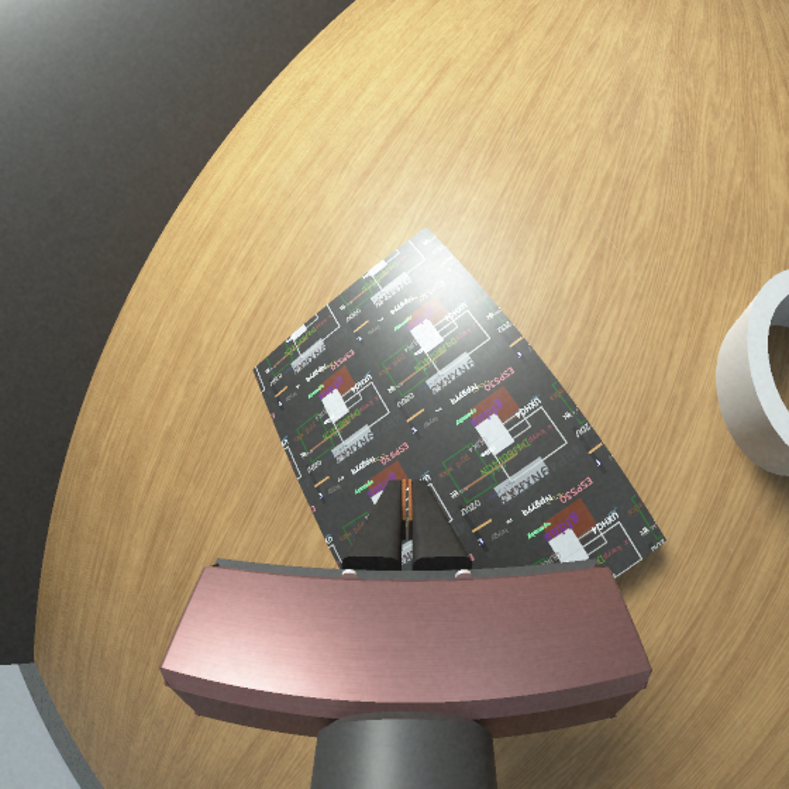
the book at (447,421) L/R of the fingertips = Right.
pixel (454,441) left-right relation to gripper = Right.
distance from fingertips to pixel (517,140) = 0.271 meters.
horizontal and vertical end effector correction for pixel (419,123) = 0.010 meters right, 0.193 meters up.
